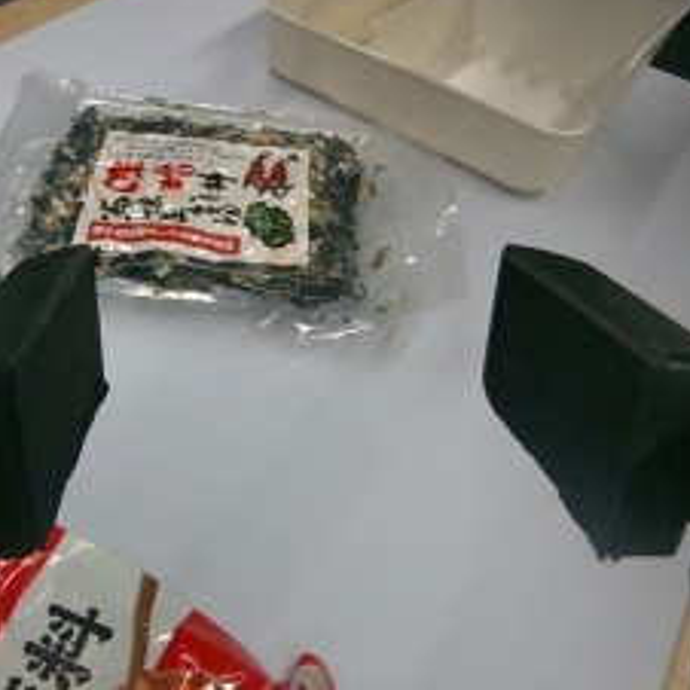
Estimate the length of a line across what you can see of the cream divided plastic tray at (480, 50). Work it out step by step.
Actual size ≈ 21.5 cm
Opposite edges: (282, 74), (636, 74)
Apparent size = 636 - 282 = 354 px
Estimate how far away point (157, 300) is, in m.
0.333
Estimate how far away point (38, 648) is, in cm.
22.9
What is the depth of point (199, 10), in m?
0.519
